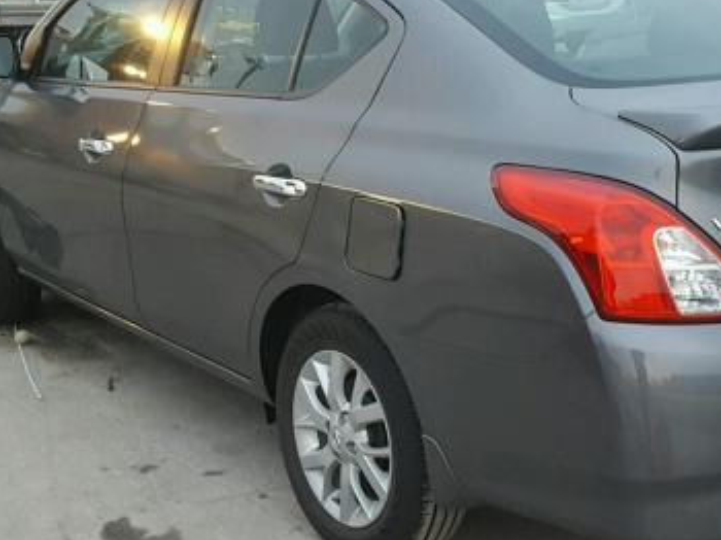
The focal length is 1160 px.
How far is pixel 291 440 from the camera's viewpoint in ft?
10.7

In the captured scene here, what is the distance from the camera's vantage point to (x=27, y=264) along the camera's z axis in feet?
15.4

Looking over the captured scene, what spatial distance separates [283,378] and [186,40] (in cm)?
115

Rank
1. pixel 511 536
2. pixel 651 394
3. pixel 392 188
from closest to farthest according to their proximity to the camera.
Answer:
pixel 651 394
pixel 392 188
pixel 511 536

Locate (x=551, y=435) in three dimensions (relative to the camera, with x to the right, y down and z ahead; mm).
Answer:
(395, 344, 2399)

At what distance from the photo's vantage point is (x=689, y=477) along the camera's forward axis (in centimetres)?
225

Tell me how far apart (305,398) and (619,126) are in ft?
4.05

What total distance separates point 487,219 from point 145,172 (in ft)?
5.14

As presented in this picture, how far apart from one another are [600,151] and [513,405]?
568 millimetres

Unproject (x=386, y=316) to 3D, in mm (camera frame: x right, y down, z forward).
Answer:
(62, 109, 2743)

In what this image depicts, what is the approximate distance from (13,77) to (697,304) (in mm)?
3228

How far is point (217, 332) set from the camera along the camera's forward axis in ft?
11.5

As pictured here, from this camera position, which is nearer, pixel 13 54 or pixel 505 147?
pixel 505 147

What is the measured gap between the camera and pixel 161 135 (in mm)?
3624

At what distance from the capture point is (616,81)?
2.64 meters

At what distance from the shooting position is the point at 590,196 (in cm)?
231

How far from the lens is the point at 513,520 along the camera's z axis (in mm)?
3345

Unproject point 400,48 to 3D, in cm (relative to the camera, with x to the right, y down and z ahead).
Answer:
(10, -55, 287)

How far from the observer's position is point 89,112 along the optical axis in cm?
404

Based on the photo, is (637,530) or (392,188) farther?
(392,188)

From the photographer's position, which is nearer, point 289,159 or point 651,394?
point 651,394

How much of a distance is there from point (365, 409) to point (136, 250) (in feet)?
3.95

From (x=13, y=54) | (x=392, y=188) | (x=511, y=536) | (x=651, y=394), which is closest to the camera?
(x=651, y=394)
